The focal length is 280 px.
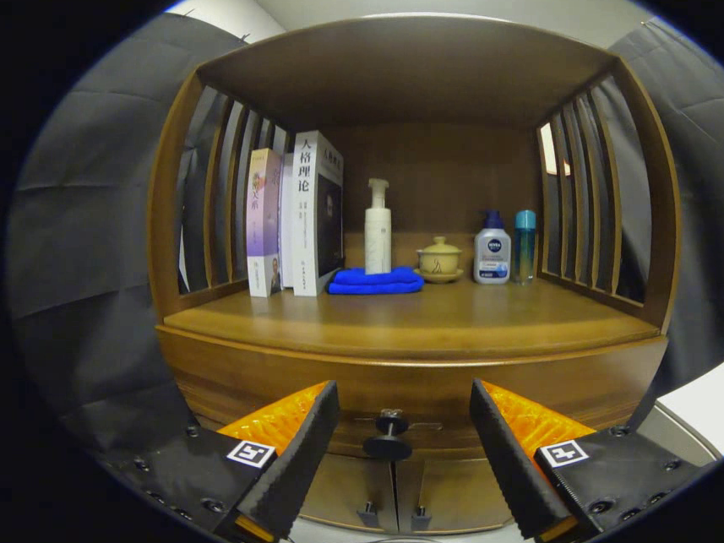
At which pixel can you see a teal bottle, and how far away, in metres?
[525, 244], 0.404 metres

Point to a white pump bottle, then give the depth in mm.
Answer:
[378, 227], 431 mm

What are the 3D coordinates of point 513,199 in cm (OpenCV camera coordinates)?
(29.6, -16.9, 47.7)

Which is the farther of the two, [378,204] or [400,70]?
[378,204]

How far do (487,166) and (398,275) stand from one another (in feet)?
1.095

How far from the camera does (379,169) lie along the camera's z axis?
523mm

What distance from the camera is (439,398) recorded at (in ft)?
0.577

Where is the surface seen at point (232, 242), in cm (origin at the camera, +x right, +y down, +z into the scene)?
(-20.2, -5.0, 39.5)

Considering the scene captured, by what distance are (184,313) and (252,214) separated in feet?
0.572

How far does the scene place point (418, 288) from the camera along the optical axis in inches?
14.93

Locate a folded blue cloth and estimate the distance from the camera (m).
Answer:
(375,281), 0.381 m

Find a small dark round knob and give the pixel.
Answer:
(389, 438)

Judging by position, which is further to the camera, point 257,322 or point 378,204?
point 378,204

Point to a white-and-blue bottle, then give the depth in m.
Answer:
[492,250], 0.412 m

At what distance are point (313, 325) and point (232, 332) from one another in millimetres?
79

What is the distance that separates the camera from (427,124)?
49.1 cm

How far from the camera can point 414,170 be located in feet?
1.678

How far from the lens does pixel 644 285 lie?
0.580 ft

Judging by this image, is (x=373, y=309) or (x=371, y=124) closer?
(x=373, y=309)

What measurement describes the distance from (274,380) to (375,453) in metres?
0.103

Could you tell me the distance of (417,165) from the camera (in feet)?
1.670

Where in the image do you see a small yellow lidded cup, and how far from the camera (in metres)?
(440, 261), 0.428 metres

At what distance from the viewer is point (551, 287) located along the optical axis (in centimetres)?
36.8
